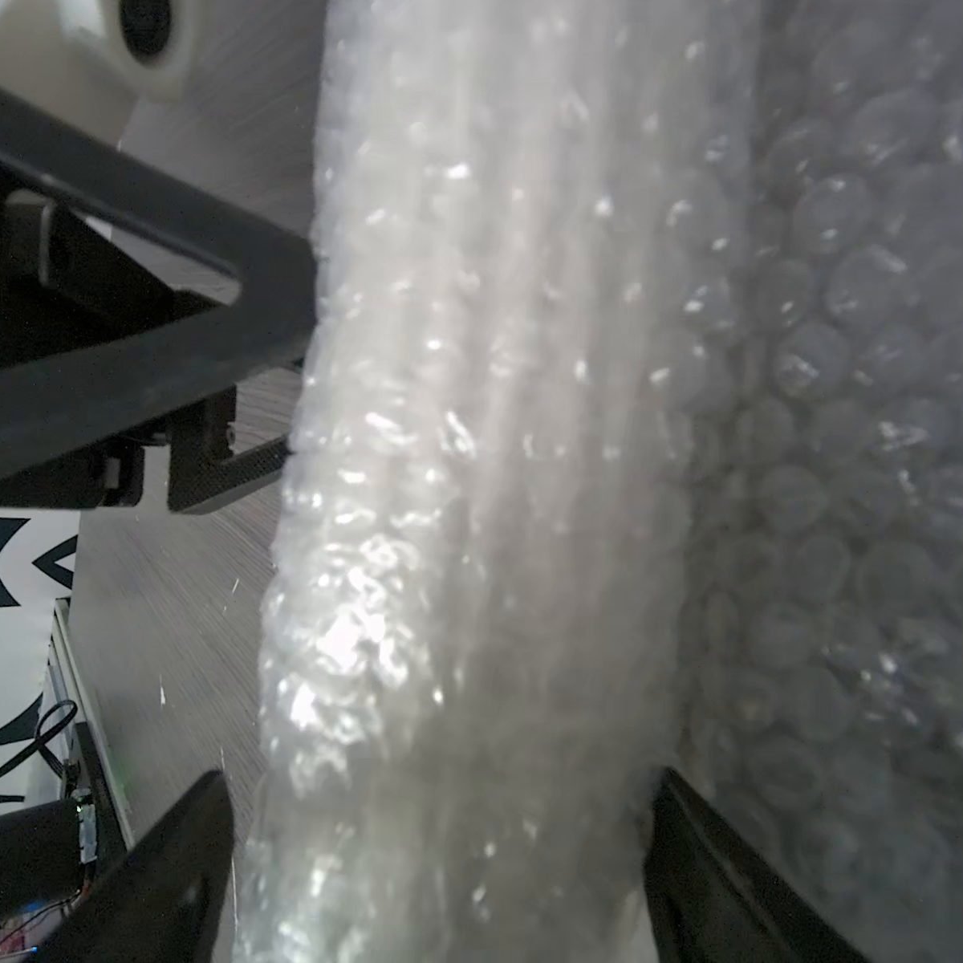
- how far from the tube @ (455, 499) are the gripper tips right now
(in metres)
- My estimate: 0.054 metres.
